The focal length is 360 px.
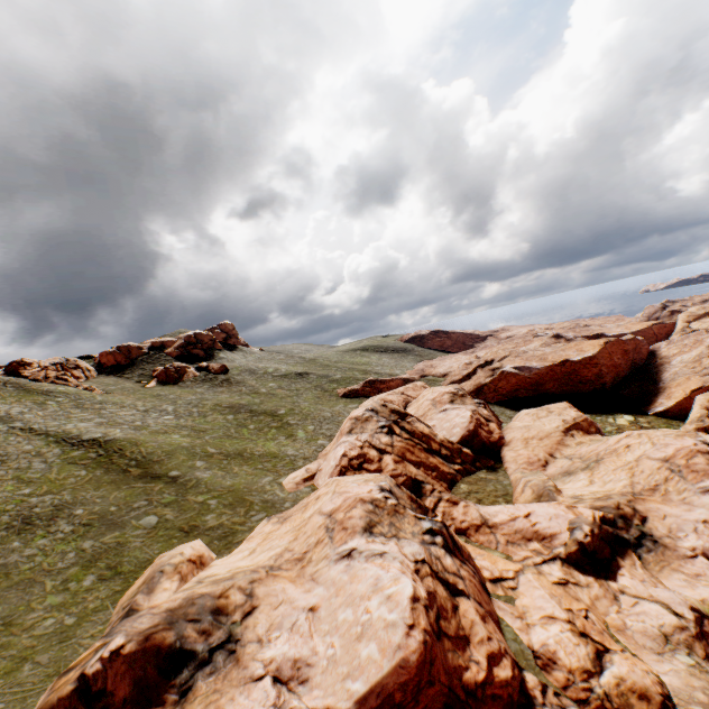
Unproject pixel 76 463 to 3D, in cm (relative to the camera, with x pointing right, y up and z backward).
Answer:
(-2558, -1017, -3295)

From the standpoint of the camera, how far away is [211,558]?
23.6 m

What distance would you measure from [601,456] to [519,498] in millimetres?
10126

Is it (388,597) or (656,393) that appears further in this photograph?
(656,393)

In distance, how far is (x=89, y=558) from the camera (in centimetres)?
2315

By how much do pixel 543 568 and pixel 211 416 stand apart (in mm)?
42504

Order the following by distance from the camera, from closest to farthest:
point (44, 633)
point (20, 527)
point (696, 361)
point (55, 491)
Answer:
1. point (44, 633)
2. point (20, 527)
3. point (55, 491)
4. point (696, 361)

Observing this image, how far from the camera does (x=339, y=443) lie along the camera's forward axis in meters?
36.2

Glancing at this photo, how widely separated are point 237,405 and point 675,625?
5073 centimetres

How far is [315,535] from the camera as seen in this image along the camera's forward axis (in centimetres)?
2127

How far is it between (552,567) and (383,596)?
15041 millimetres

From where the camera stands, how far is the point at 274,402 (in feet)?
188

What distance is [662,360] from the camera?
6870 centimetres

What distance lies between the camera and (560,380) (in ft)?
207

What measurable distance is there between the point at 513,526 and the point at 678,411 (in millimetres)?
42723

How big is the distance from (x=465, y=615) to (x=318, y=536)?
8.63 meters

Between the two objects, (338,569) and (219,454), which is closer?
(338,569)

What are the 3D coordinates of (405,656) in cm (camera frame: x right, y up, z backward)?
(182, -1083, -1279)

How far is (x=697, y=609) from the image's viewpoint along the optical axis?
1964cm

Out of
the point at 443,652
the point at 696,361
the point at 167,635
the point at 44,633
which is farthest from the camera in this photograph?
the point at 696,361

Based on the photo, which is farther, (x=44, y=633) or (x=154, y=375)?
(x=154, y=375)

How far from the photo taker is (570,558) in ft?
78.9

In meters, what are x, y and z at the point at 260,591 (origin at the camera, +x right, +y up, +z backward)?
(-4.85, -12.31, -18.50)
